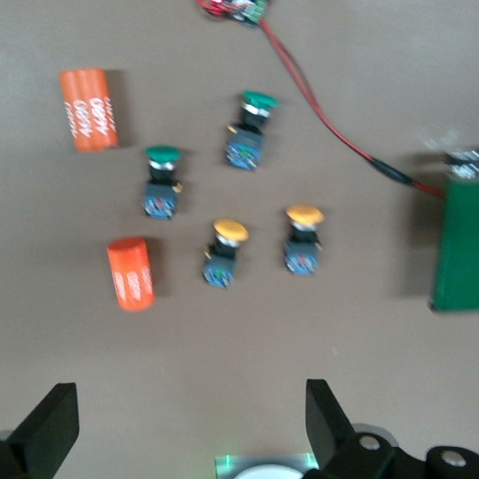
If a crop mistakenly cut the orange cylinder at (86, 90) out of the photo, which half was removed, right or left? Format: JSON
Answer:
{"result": "left"}
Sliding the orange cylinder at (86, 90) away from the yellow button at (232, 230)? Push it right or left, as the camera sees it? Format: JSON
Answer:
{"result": "left"}
